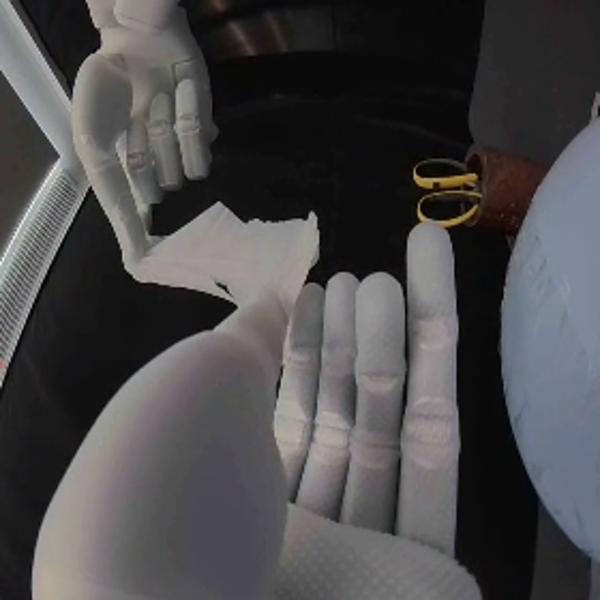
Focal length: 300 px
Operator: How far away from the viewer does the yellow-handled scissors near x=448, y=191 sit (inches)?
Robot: 14.0
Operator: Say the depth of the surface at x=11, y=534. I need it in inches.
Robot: 19.6
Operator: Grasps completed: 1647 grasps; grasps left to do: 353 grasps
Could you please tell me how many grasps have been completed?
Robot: 1647 grasps
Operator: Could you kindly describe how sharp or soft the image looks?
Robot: Somewhat soft and low-resolution
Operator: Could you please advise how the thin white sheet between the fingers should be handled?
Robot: Pinch it gently and avoid pulling hard, as it looks thin and could tear.
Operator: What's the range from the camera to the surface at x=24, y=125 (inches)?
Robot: 32.0
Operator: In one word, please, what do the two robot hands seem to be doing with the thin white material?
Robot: Holding
